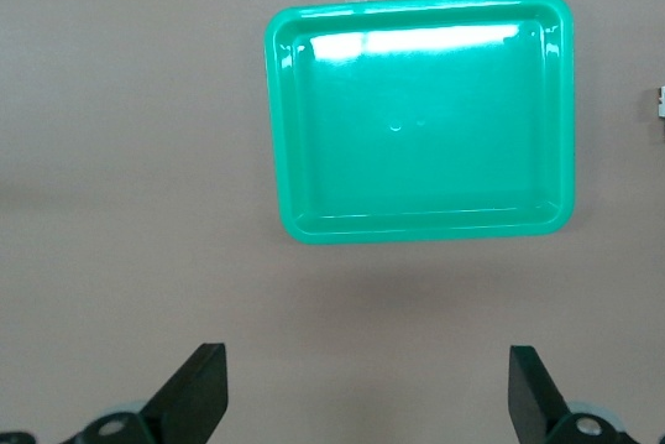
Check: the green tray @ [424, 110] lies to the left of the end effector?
no

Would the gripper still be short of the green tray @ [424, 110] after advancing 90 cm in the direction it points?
no

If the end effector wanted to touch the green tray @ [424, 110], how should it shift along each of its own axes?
right 3.8 cm; up 10.1 cm; forward 39.7 cm

